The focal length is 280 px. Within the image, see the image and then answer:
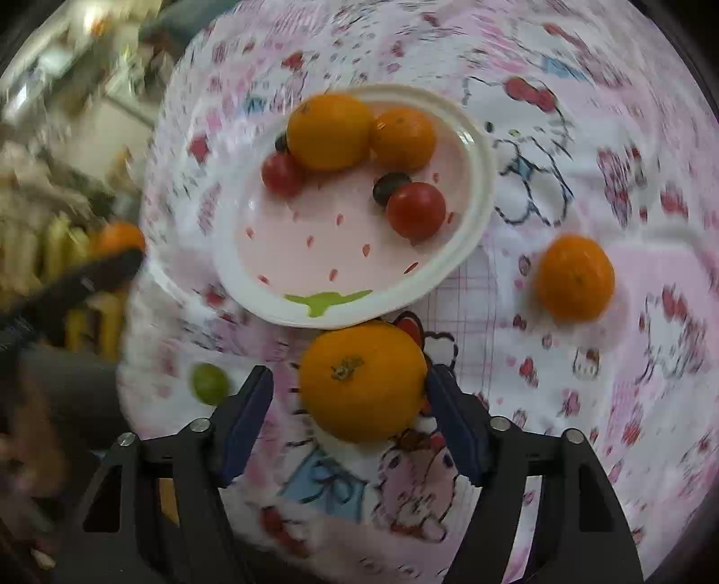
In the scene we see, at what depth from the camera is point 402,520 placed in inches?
4.24

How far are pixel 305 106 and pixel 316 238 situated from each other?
0.093 meters

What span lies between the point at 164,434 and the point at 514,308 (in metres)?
0.282

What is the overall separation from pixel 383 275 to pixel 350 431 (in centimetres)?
8.3

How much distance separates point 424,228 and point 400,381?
79mm

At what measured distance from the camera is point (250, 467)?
0.150 metres

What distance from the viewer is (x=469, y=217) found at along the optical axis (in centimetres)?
12.7

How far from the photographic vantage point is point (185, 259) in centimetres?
21.9

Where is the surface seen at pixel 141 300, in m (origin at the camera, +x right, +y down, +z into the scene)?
(-0.214, 0.001, 0.229)

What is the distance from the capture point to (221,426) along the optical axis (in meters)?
0.075

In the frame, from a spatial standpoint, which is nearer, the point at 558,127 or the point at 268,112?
the point at 558,127

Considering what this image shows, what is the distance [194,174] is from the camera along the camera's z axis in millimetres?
239

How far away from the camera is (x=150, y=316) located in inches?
8.64

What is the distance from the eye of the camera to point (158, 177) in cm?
32.7

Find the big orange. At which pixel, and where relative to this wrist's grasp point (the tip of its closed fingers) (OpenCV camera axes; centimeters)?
(361, 381), offset (0.4, -0.4, -2.4)

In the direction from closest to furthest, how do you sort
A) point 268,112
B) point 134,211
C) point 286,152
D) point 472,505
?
point 472,505 < point 286,152 < point 268,112 < point 134,211

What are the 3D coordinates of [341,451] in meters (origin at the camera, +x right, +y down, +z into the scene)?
(-0.004, 0.084, 0.138)

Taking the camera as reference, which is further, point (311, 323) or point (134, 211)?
point (134, 211)
